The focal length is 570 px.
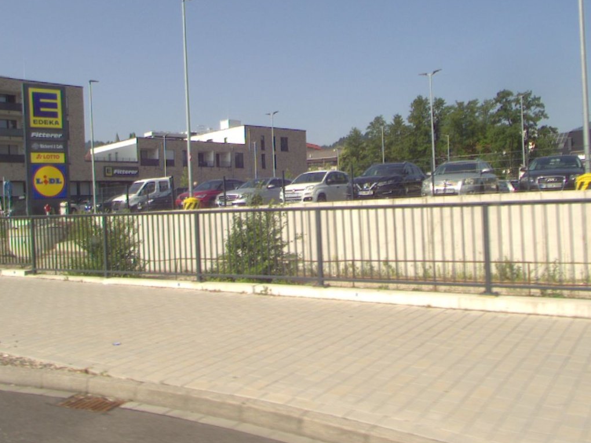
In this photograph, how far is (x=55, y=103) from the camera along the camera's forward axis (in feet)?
113

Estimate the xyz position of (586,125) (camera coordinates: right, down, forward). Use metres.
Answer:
(7.36, -2.35, 14.73)

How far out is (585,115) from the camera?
1469cm

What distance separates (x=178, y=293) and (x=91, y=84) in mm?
27794

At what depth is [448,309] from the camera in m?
7.38

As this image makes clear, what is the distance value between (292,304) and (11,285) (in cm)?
608

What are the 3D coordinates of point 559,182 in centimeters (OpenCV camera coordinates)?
(704, -101, 1555)

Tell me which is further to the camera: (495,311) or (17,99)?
(17,99)

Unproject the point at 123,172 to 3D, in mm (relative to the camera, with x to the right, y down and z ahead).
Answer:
(-24199, -6658, 78635)

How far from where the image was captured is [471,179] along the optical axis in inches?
634

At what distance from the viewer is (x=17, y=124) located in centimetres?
7078

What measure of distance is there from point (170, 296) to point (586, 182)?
11036mm

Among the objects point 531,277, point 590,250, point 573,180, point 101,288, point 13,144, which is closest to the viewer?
point 101,288

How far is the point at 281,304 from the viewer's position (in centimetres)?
816

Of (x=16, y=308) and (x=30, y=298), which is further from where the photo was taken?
(x=30, y=298)

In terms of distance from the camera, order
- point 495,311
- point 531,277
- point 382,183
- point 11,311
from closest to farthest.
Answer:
point 495,311 < point 11,311 < point 531,277 < point 382,183

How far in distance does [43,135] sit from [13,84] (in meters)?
41.0

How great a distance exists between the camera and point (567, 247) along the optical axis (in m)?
14.7

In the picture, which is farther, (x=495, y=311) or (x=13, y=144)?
(x=13, y=144)

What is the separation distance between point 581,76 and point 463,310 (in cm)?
1013

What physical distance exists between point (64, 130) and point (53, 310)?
29317 millimetres

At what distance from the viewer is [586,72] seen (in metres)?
14.7

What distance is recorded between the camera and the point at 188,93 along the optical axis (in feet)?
71.2
